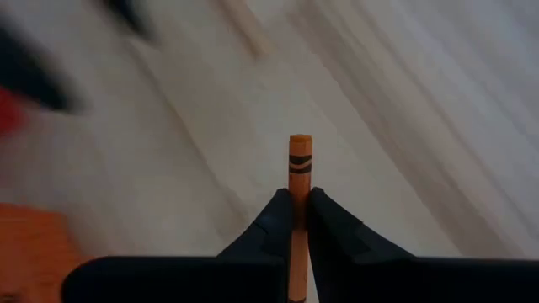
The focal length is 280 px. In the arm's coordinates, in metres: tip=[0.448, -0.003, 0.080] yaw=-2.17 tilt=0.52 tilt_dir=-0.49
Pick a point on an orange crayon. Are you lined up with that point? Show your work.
Orange crayon: pixel (300, 154)
Spot straight below the gripper: (295, 198)
Offset right in the picture ~ 0.000 m
Offset up in the picture ~ 0.016 m
Picture right, in the arm's axes = (cos(yaw), sin(yaw)) = (cos(-2.17), sin(-2.17)) = (-0.564, -0.826)
Picture up, in the arm's axes = (-sin(yaw), cos(yaw)) = (0.826, -0.564)
Move = offset right * picture right + offset up * picture up = 0.000 * (-0.564, -0.826) + 0.016 * (0.826, -0.564) = (0.013, -0.009) m
New position = tip + move = (0.448, -0.003) + (0.013, -0.009) = (0.461, -0.012) m
Length of the move = sqrt(0.013**2 + (-0.009)**2) = 0.016 m
Lined up (within 0.02 m)? 0.016 < 0.02, so yes
